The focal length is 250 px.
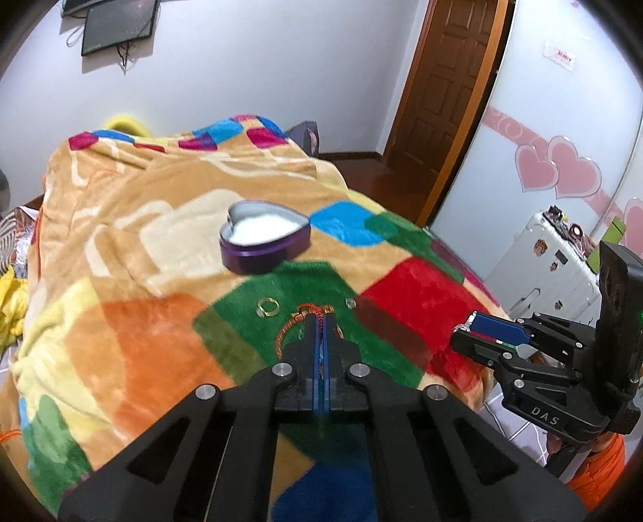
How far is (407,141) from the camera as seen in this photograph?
1.810 meters

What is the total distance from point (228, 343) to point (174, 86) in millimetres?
1387

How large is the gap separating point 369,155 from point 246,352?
2253 millimetres

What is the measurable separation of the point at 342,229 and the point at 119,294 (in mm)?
266

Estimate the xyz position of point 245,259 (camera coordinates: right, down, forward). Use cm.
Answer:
(-7.3, 0.1, 22.9)

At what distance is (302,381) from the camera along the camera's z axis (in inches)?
3.10

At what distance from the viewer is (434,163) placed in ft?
5.474

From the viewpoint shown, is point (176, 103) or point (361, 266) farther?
point (176, 103)

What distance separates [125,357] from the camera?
11.6 cm

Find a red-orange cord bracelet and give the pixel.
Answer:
(306, 311)

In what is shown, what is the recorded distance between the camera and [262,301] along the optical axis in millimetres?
216

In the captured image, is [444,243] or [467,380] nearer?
[467,380]

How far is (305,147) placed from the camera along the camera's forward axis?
4.529ft

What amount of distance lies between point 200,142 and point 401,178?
5.784ft

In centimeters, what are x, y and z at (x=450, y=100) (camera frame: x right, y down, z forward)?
(93.3, -114.9, 134.0)

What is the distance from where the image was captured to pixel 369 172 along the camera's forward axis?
1929mm

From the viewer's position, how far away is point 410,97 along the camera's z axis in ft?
5.283

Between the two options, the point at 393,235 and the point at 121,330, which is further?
the point at 393,235
